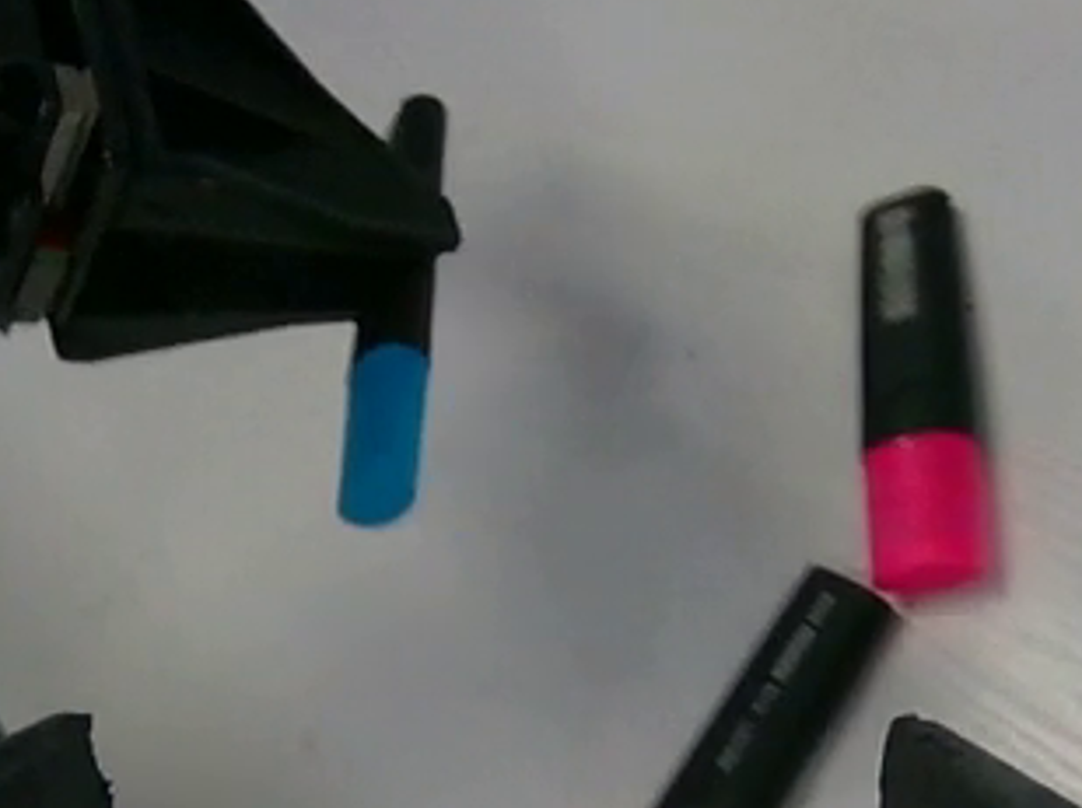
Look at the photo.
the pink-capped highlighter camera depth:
12.1 inches.
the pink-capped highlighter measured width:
1.0 inches.
